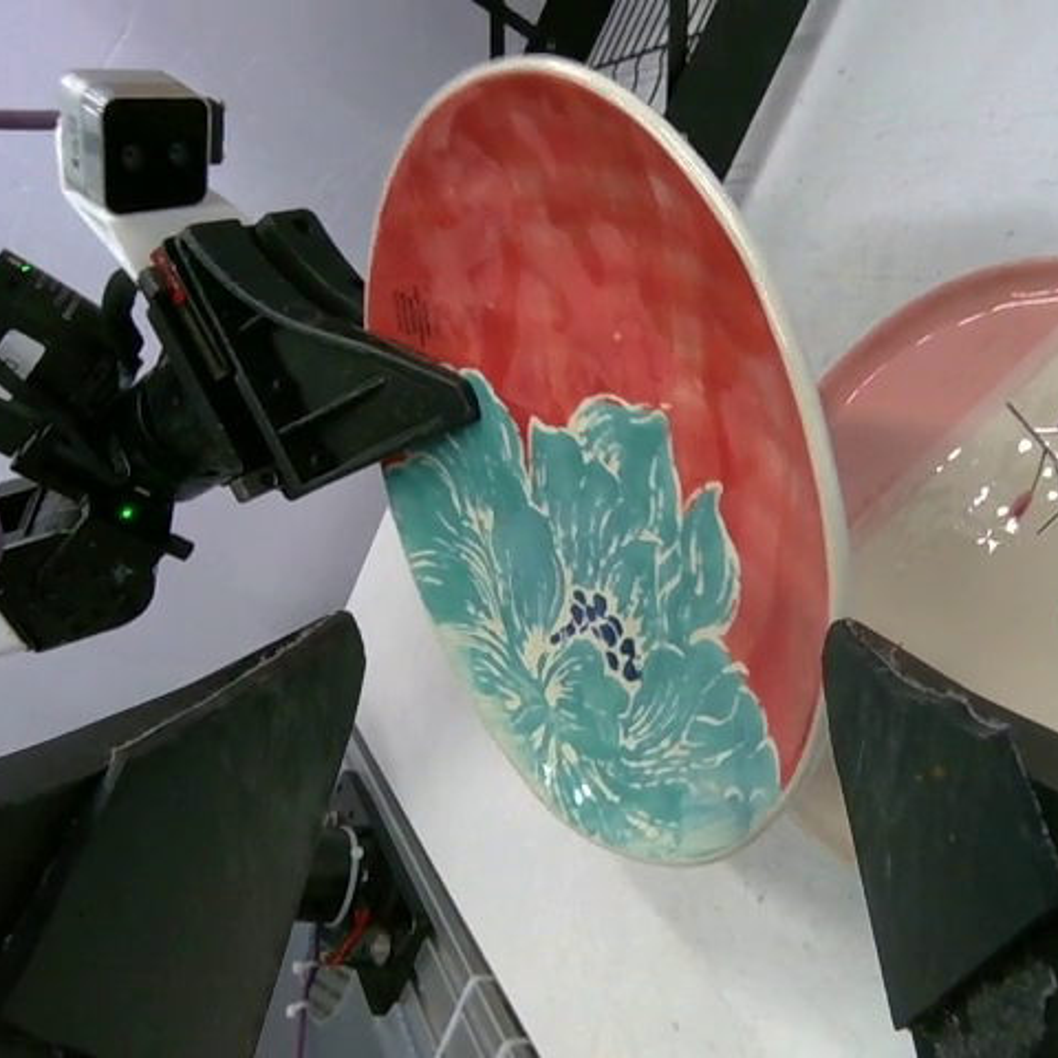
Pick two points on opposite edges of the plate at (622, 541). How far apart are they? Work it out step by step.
True size ≈ 19.8 cm
Edge pixels: (471, 73), (740, 842)
Size in pixels = √((740 - 471)² + (842 - 73)²) = 815 px
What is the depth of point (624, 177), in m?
0.19
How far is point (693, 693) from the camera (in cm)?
22.4
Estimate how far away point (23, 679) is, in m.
0.75
